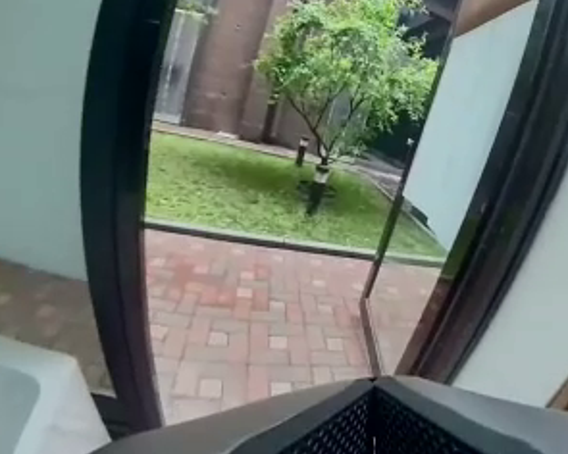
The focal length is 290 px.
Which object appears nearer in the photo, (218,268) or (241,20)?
(218,268)

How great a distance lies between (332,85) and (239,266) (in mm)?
2254

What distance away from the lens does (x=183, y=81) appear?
6.447 m

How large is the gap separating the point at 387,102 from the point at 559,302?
3.223 metres

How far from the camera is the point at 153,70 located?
1.307 ft

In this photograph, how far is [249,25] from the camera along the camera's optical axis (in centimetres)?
589.6

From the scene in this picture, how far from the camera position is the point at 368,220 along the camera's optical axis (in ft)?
10.649

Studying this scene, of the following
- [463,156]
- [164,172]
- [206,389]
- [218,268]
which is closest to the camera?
[463,156]

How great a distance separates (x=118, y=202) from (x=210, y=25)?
7.222m

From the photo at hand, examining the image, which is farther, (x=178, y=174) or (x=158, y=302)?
(x=178, y=174)

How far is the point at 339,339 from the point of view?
4.808ft

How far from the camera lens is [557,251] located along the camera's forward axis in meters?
0.469

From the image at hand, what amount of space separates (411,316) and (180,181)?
2.826m

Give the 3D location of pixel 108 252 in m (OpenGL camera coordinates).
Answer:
(-0.307, -0.045, -0.498)

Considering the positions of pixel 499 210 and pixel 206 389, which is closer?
pixel 499 210

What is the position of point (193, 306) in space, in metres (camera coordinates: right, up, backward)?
(-0.483, -0.415, -1.539)

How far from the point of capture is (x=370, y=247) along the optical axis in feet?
8.354

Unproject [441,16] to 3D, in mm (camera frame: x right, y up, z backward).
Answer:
(3519, 5215, -5334)

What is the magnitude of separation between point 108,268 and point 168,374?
2.699 ft

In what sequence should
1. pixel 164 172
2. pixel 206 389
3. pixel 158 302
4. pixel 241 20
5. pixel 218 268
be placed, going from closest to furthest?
pixel 206 389, pixel 158 302, pixel 218 268, pixel 164 172, pixel 241 20

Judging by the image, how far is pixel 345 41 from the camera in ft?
9.009

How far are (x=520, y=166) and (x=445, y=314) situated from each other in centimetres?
48.3

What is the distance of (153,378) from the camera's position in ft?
2.175
